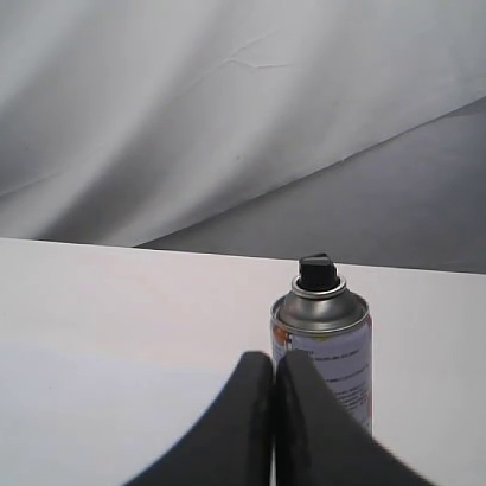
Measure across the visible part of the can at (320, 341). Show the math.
Actual size ≈ 5.7 cm
Endpoints: (272, 341), (371, 341)
Apparent size = 371 − 272 = 99 px
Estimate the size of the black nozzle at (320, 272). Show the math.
Actual size ≈ 2.1 cm
Endpoints: (300, 272), (336, 272)
Apparent size = 336 − 300 = 36 px
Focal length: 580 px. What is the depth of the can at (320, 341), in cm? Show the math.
Depth = focal length × actual size ÷ apparent size = 580 × 5.7 ÷ 99 = 33.4 cm
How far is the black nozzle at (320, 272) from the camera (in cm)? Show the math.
Depth = focal length × actual size ÷ apparent size = 580 × 2.1 ÷ 36 = 33.8 cm
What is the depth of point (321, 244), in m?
1.015
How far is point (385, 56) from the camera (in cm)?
87.0
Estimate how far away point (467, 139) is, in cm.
91.0
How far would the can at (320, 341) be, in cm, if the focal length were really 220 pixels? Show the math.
Depth = focal length × actual size ÷ apparent size = 220 × 5.7 ÷ 99 = 12.7 cm
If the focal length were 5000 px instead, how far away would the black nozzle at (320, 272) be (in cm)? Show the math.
Depth = focal length × actual size ÷ apparent size = 5000 × 2.1 ÷ 36 = 291.7 cm
